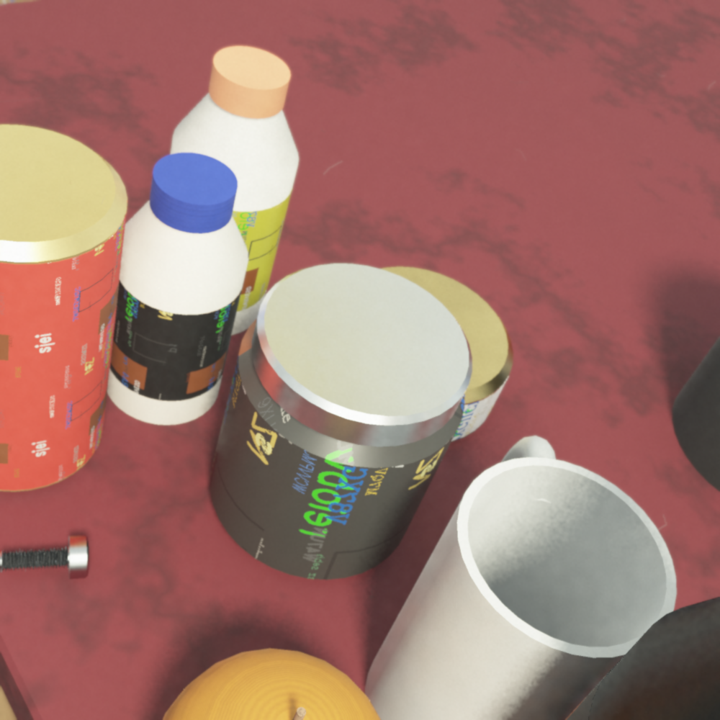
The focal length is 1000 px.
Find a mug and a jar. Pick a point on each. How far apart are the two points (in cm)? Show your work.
Mug: at (543, 574), depth ≈ 34.1 cm
Jar: at (338, 419), depth ≈ 31.5 cm
Offset in the image plane ≈ 8.8 cm
Depth offset = 34.1 − 31.5 = 2.6 cm
Distance = √(offset in the image plane² + depth offset²) = √(8.8² + 2.6²) = 9.2 cm
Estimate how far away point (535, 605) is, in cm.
35.1
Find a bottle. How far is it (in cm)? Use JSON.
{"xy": [178, 292], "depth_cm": 36.0}
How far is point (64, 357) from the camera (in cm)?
32.8
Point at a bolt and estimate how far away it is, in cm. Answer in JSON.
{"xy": [51, 558], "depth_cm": 34.8}
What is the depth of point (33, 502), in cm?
37.2
